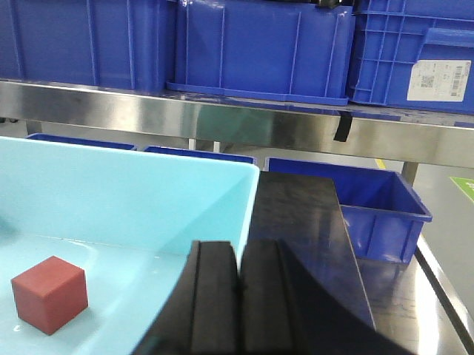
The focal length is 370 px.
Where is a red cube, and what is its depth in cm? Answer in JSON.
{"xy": [49, 293], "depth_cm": 24.9}
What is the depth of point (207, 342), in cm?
7.2
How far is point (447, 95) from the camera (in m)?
0.69
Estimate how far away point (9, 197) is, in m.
0.35
